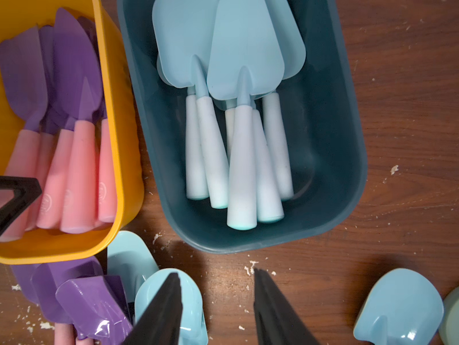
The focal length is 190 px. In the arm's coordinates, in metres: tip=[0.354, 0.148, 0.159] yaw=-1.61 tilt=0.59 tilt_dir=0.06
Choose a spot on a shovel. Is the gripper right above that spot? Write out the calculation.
Shovel: pixel (19, 51)
Spot straight below the gripper: (211, 248)
Gap right in the picture ≈ -0.223 m
Gap up in the picture ≈ 0.194 m
Picture right, in the arm's axes = (cos(yaw), sin(yaw)) = (cos(-1.61), sin(-1.61)) = (-0.039, -0.999)
Picture up, in the arm's axes = (-sin(yaw), cos(yaw)) = (0.999, -0.039)
Move = gap right · picture right + gap up · picture up = -0.223 · (-0.039, -0.999) + 0.194 · (0.999, -0.039) = (0.203, 0.215) m
Target = tip + move = (0.354, 0.148) + (0.203, 0.215) = (0.557, 0.363) m
Distance to move = √(0.203² + 0.215²) = 0.296 m
Lined up (within 0.02 m)? 0.296 ≥ 0.02, so no
